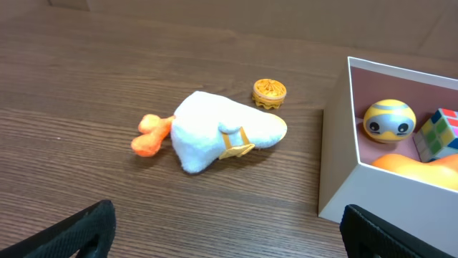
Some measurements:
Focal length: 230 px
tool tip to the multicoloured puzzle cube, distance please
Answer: 33.0 centimeters
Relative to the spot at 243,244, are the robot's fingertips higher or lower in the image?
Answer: higher
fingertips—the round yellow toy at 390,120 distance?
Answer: 28.6 centimeters
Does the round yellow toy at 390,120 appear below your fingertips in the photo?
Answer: no
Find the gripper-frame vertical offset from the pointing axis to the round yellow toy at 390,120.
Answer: 4.6 centimeters down
